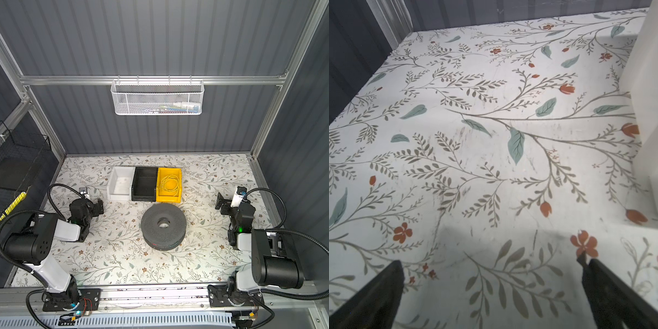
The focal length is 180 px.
(1) Does the surface at (515,272) appear closer to the camera than the surface at (378,28) in this picture? Yes or no?
Solution: Yes
(2) In this picture, how far from the camera is the surface at (366,21)? Answer in a sentence.
Solution: As far as I can tell, the surface at (366,21) is 325 millimetres from the camera.
(3) In this image, which is closer: the surface at (492,52) or the surface at (576,276)? Answer in a sentence.
Solution: Between the surface at (576,276) and the surface at (492,52), the nearer to the camera turns out to be the surface at (576,276).
